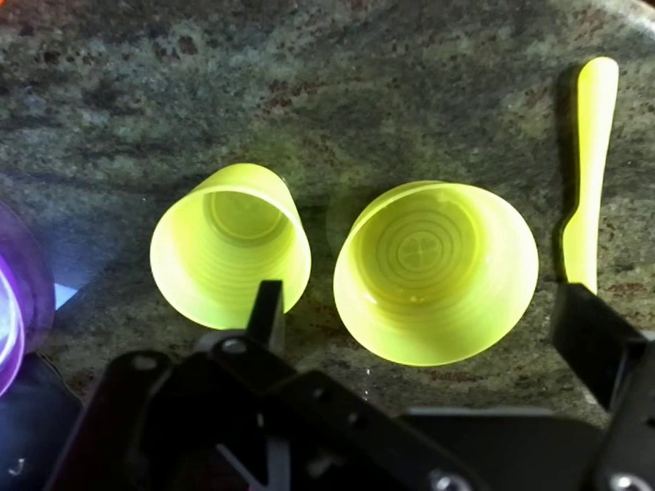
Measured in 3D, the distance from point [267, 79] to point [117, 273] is 16.2 centimetres.
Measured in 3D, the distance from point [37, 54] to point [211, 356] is 24.9 centimetres.
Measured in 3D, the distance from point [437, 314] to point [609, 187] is 13.9 centimetres.
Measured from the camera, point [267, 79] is 28.9 centimetres away.
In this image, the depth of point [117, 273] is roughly 33.2 centimetres.
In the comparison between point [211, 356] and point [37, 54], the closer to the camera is point [211, 356].
